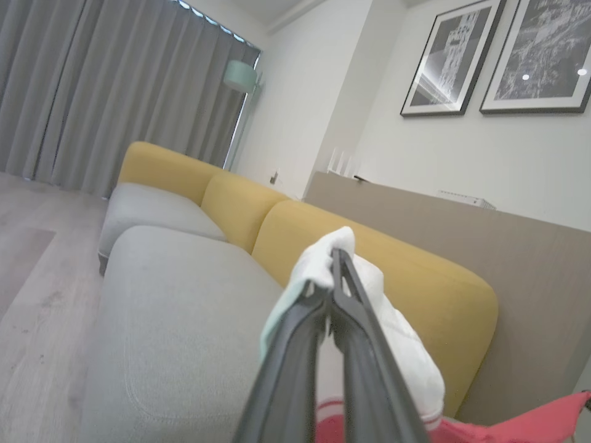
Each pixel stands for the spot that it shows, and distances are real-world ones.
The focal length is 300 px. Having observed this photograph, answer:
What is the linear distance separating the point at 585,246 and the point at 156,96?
3475mm

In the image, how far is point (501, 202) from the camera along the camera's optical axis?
1.150 m

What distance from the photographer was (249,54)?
3.446m

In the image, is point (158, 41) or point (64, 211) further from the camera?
point (158, 41)

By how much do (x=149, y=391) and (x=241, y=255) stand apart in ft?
2.935

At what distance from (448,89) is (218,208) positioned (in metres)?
1.595

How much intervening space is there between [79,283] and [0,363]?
0.568 metres

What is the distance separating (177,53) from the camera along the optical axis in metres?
3.125

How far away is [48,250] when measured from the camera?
1.582 meters

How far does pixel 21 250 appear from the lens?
1489 millimetres

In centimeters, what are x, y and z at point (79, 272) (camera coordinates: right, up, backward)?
(-100.7, -24.1, -146.7)

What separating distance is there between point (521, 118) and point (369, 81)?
1023 mm

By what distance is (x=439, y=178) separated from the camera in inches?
56.16

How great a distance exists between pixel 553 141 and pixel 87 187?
3.559m

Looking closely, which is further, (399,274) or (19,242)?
(19,242)

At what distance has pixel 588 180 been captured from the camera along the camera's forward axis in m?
0.923

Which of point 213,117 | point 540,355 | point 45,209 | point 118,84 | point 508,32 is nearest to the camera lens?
point 540,355

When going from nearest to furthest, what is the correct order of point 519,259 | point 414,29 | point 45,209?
point 519,259 → point 414,29 → point 45,209

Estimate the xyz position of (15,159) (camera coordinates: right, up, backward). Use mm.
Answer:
(-2405, 536, -2731)

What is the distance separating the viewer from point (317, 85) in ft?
7.030

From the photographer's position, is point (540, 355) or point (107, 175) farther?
point (107, 175)

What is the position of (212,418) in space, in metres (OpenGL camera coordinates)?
(-0.132, -0.312, -0.470)

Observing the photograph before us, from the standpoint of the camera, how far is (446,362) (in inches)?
27.27
